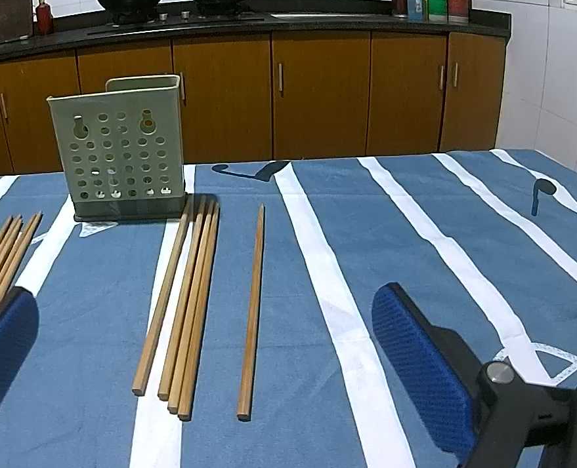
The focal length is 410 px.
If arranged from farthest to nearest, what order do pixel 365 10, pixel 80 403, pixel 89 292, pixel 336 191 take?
pixel 365 10
pixel 336 191
pixel 89 292
pixel 80 403

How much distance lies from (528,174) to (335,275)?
0.43 m

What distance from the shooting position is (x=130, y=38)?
1.31 m

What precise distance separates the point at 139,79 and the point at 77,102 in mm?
84

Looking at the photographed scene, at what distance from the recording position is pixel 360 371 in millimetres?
267

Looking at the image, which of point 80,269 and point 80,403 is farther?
point 80,269

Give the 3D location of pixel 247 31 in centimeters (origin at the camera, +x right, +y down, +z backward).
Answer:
(-13.4, -77.2, -139.9)

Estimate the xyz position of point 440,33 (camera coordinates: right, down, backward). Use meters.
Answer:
(0.722, -0.848, -1.554)

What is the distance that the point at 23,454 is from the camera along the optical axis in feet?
0.59

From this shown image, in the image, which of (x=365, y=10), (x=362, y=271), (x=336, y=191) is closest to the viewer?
(x=362, y=271)

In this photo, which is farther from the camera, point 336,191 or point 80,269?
point 336,191

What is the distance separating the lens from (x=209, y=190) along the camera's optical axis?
19.33 inches

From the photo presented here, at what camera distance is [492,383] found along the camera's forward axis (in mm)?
74

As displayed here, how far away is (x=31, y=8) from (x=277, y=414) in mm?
2250

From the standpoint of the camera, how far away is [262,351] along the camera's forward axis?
0.28 metres

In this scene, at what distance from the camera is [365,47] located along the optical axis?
152.5 cm

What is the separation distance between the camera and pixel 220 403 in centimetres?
24.0

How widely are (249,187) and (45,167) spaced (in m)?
1.43

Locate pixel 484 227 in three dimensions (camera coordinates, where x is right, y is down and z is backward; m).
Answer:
(0.232, -0.001, -0.435)

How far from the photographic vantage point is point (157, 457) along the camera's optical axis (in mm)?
200

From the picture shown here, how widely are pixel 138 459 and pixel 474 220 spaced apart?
41.8cm

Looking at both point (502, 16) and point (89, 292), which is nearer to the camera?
point (89, 292)

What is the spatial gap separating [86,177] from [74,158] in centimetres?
2.5
